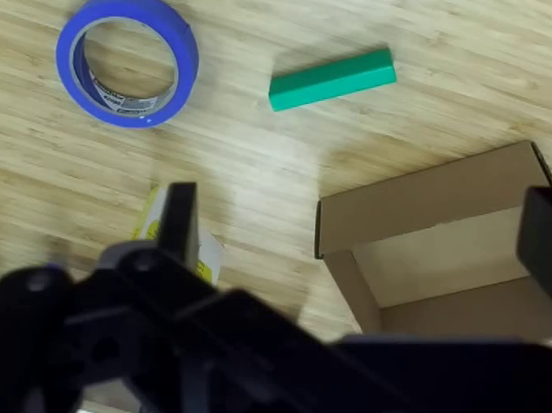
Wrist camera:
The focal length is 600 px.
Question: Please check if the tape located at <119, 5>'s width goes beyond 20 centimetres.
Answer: No

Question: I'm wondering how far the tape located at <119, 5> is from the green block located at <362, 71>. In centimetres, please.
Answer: Looks like 17.4 centimetres.

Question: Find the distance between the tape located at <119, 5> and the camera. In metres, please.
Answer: Roughly 0.411 metres.

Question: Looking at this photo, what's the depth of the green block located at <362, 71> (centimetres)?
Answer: About 41.5 centimetres.

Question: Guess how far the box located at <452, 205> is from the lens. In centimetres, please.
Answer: Maybe 42.6 centimetres.

